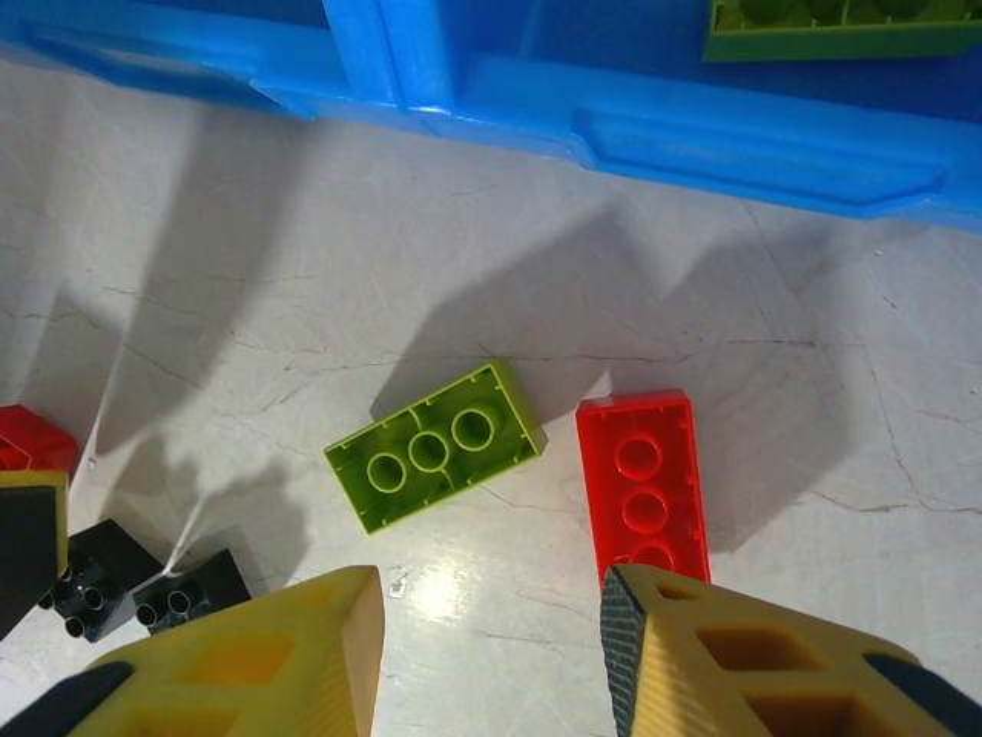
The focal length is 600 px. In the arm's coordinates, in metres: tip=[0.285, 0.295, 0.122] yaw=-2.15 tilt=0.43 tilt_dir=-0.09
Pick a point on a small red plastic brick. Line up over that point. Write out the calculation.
Small red plastic brick: at (635, 438)
Going straight down, the gripper lands at: (561, 450)
Offset right in the image: about 0.023 m
Offset up in the image: about 0.009 m
Image right, in the arm's axes = (cos(yaw), sin(yaw)) = (cos(-2.15), sin(-2.15)) = (-0.547, -0.837)
Image up, in the arm's axes = (-sin(yaw), cos(yaw)) = (0.837, -0.547)
Move = offset right * image right + offset up * image up = 0.023 * (-0.547, -0.837) + 0.009 * (0.837, -0.547) = (-0.005, -0.024) m
Goal = tip + move = (0.285, 0.295) + (-0.005, -0.024) = (0.280, 0.271) m
Distance to move = sqrt((-0.005)^2 + (-0.024)^2) = 0.025 m
Lined up to begin with (within 0.02 m)? 0.025 >= 0.02, so no
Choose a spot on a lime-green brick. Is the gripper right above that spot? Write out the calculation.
Lime-green brick: at (476, 429)
Going straight down, the gripper lands at: (561, 450)
Offset right in the image: about -0.025 m
Offset up in the image: about 0.010 m
Image right, in the arm's axes = (cos(yaw), sin(yaw)) = (cos(-2.15), sin(-2.15)) = (-0.547, -0.837)
Image up, in the arm's axes = (-sin(yaw), cos(yaw)) = (0.837, -0.547)
Move = offset right * image right + offset up * image up = -0.025 * (-0.547, -0.837) + 0.010 * (0.837, -0.547) = (0.022, 0.015) m
Goal = tip + move = (0.285, 0.295) + (0.022, 0.015) = (0.307, 0.310) m
Distance to move = sqrt(0.022^2 + 0.015^2) = 0.027 m
Lined up (within 0.02 m)? 0.027 >= 0.02, so no
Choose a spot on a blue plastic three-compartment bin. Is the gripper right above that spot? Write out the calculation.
Blue plastic three-compartment bin: at (594, 83)
Going straight down, the gripper lands at: (561, 450)
Offset right in the image: about 0.013 m
Offset up in the image: about 0.093 m
Image right, in the arm's axes = (cos(yaw), sin(yaw)) = (cos(-2.15), sin(-2.15)) = (-0.547, -0.837)
Image up, in the arm's axes = (-sin(yaw), cos(yaw)) = (0.837, -0.547)
Move = offset right * image right + offset up * image up = 0.013 * (-0.547, -0.837) + 0.093 * (0.837, -0.547) = (0.071, -0.062) m
Goal = tip + move = (0.285, 0.295) + (0.071, -0.062) = (0.356, 0.233) m
Distance to move = sqrt(0.071^2 + (-0.062)^2) = 0.094 m
Lined up (within 0.02 m)? 0.094 >= 0.02, so no
